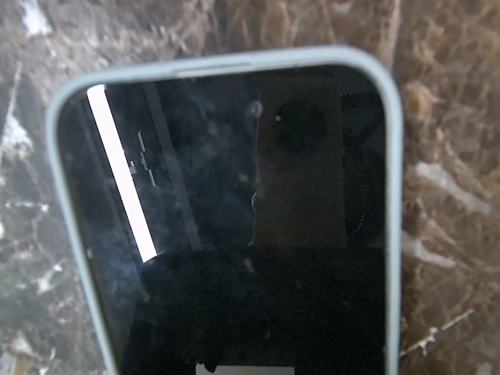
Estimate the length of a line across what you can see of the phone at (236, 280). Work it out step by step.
Real span: about 8.1 cm
Opposite edges: (82, 282), (399, 278)
Span in pixels = sqrt((399 - 82)^2 + (282 - 278)^2) = 317 px
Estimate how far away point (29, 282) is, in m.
0.09
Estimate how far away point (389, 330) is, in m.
0.09
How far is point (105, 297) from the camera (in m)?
0.08
